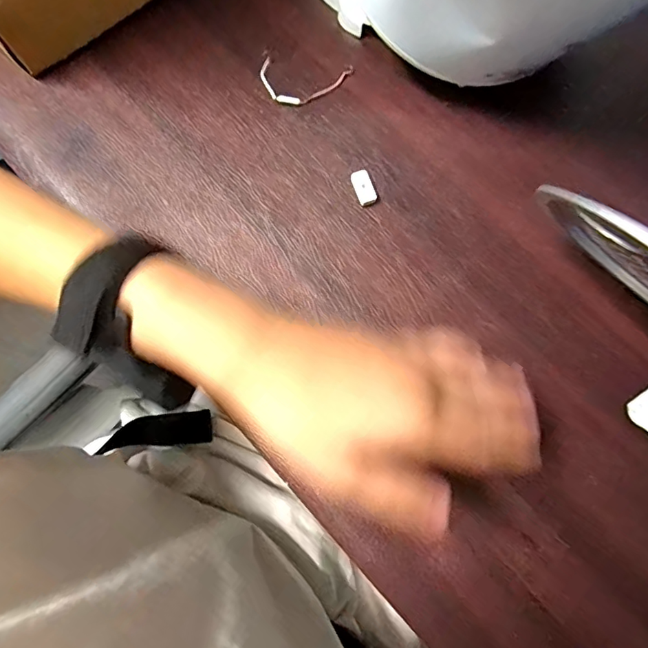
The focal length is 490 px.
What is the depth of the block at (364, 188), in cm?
36.7
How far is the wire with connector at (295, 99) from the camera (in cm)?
39.6
